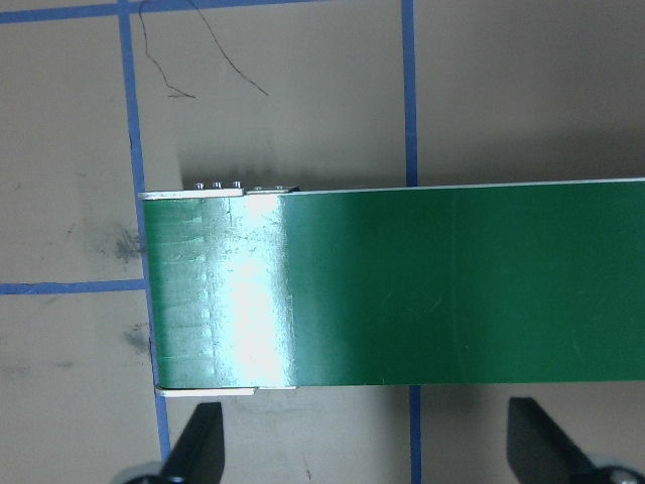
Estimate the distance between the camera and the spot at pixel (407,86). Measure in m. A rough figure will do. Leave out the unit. 0.40
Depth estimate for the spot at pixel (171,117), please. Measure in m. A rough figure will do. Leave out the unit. 0.41
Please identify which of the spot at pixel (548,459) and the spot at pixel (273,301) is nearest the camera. spot at pixel (548,459)
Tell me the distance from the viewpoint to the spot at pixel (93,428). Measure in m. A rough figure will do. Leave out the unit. 0.46
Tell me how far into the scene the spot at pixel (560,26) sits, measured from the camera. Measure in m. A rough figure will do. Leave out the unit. 0.39
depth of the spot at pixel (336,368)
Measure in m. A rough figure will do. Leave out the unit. 0.36
